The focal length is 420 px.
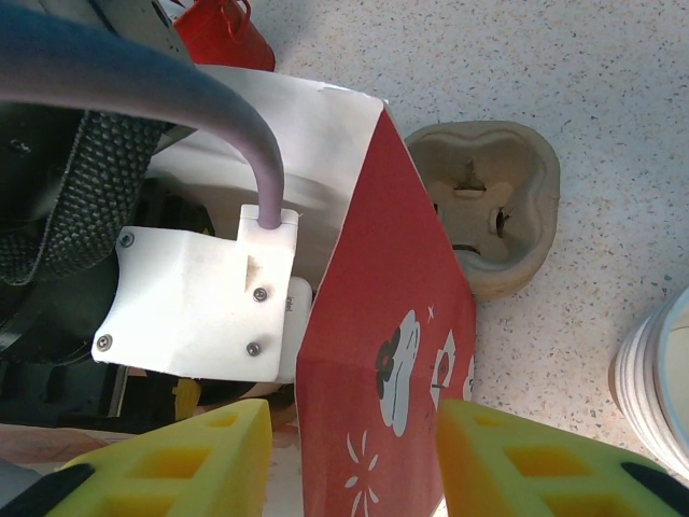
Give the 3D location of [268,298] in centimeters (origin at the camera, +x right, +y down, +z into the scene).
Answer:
(-2.8, 1.3, 15.5)

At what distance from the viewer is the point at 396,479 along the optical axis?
136mm

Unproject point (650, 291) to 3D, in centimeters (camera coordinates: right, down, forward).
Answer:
(20.9, 2.0, 28.7)

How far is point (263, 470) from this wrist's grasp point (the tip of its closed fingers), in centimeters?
2.1

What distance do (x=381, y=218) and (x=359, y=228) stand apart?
12 mm

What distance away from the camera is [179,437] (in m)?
0.07

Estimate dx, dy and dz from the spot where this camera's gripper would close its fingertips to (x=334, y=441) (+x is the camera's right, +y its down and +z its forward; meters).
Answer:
(-0.004, 0.005, 0.001)

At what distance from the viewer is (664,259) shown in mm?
289

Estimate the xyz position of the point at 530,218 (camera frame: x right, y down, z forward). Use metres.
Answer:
(0.106, -0.026, 0.241)

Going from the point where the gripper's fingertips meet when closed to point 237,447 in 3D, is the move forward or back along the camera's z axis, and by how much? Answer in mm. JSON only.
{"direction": "back", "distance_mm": 24}

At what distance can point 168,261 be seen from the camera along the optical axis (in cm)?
15.5

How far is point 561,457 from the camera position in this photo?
68 millimetres

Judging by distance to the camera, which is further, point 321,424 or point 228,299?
point 228,299

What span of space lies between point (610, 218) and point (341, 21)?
0.33 m

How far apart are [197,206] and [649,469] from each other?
0.19 metres

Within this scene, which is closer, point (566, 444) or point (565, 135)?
point (566, 444)

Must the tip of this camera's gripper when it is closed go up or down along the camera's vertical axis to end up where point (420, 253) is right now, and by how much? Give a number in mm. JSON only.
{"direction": "up", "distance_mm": 38}

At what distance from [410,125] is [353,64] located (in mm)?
100

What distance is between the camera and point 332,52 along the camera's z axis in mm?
440

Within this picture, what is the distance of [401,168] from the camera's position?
0.11 m

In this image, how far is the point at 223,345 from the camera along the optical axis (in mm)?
150

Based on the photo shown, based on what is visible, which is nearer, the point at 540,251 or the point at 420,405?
the point at 420,405

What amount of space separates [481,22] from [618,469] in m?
0.42

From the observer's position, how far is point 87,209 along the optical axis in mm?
84

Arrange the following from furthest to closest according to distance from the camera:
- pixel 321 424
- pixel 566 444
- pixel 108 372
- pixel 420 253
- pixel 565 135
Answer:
pixel 565 135
pixel 108 372
pixel 420 253
pixel 321 424
pixel 566 444

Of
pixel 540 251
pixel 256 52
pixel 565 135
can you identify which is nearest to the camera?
pixel 540 251

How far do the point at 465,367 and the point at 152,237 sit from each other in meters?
0.18
